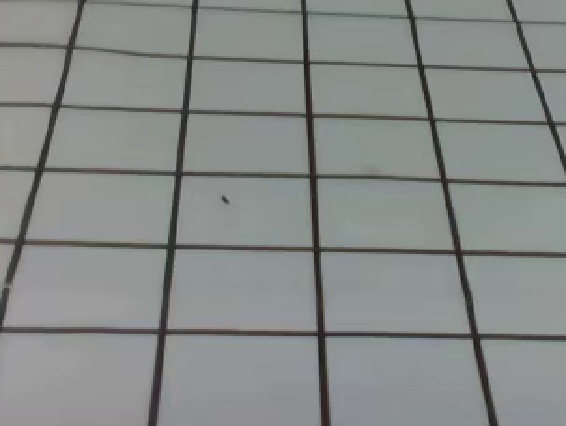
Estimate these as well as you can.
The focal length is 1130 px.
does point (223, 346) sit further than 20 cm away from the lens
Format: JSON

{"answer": true}

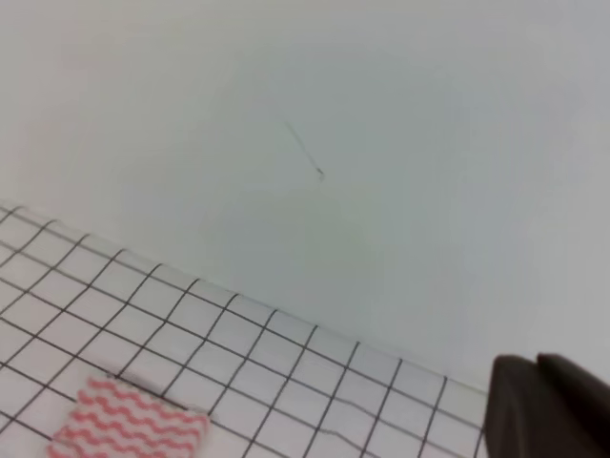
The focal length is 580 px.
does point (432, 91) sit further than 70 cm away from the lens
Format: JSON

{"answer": false}

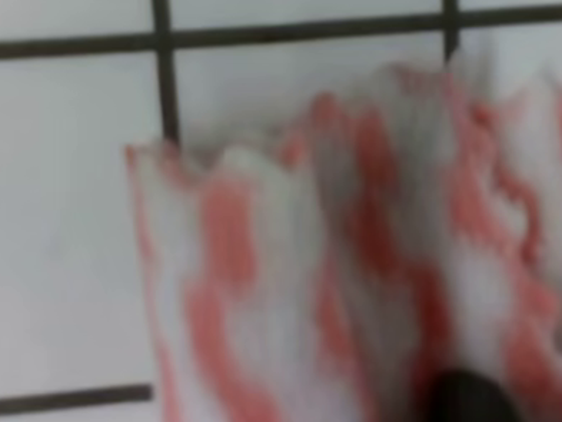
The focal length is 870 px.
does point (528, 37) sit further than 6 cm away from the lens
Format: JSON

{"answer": true}

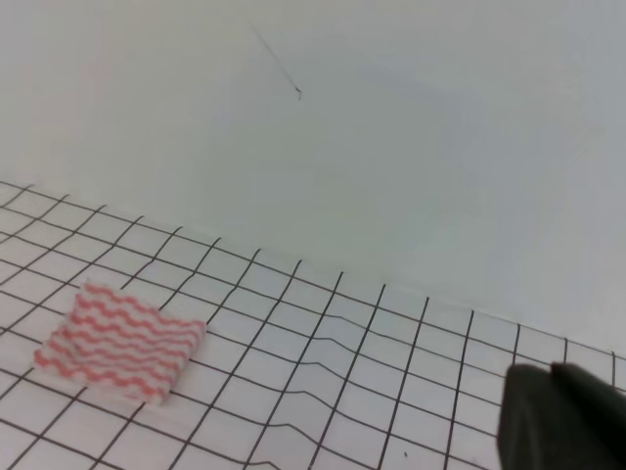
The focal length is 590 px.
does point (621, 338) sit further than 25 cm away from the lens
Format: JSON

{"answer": true}

